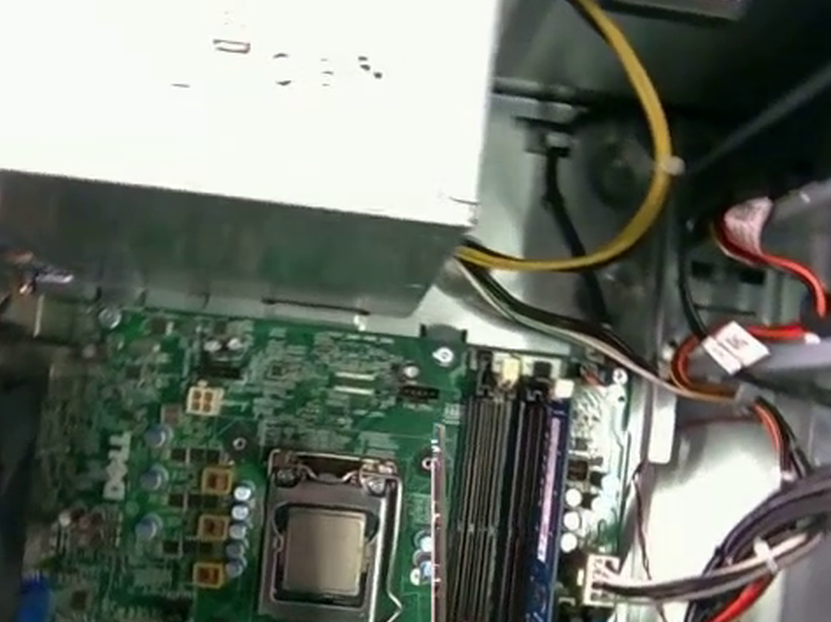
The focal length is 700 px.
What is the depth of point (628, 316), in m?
0.29
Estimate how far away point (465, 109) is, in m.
0.14
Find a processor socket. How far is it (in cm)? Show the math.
Position in the image: (330, 503)
Opposite edges: (265, 538), (385, 549)
Apparent size = sqrt((385 - 265)^2 + (549 - 538)^2) = 121 px
Actual size ≈ 4.7 cm
Distance = focal length * actual size / apparent size = 700 * 4.7 / 121 = 27.2 cm
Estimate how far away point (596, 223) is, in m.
0.29
